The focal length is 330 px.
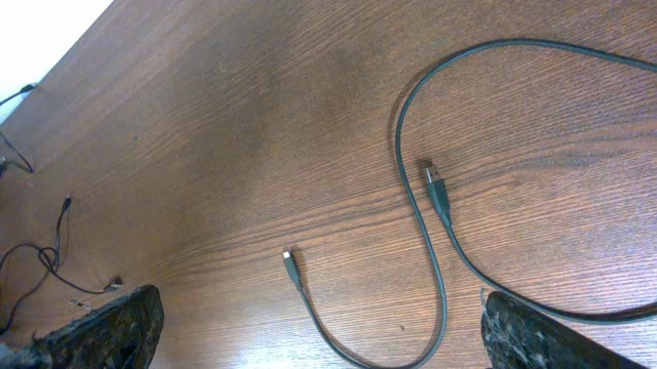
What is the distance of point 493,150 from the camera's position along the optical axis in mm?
253

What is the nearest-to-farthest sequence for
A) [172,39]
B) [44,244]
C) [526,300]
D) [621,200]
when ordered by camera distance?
[621,200] < [526,300] < [172,39] < [44,244]

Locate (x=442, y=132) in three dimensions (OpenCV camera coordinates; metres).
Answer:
(0.095, -0.042, 0.270)

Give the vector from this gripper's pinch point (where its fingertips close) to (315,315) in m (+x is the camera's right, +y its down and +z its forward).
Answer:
(-0.010, 0.097, 0.239)

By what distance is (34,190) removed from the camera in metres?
0.625

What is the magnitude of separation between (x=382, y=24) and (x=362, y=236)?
0.625 ft

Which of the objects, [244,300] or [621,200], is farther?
[244,300]

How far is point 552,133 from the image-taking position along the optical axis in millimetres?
234

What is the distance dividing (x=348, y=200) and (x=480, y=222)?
0.374 feet

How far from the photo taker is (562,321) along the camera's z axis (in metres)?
0.235

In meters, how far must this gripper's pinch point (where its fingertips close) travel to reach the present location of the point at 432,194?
0.197

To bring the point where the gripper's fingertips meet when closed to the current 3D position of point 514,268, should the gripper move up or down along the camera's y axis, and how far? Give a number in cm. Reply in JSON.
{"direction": "down", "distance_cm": 2.9}

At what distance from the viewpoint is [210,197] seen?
1.311 feet

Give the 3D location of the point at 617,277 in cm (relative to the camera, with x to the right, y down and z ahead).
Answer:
(19.4, 6.2, 22.0)

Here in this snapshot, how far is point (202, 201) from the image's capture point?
16.01 inches

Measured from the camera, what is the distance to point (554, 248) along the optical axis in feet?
0.773

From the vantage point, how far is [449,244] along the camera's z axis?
271 mm

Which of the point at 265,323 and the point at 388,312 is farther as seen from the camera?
the point at 265,323

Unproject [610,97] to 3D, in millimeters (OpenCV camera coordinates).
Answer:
(189, -57, 219)

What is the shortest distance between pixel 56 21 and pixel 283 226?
1.579 feet

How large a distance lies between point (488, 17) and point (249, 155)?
25.6cm

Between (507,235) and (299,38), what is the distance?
26.1 cm

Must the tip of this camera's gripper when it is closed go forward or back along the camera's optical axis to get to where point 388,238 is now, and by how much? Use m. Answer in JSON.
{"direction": "forward", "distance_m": 0.200}

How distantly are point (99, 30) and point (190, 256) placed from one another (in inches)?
15.07

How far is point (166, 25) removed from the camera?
0.431 metres

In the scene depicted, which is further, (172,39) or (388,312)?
(172,39)

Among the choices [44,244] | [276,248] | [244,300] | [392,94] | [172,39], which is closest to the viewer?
[392,94]
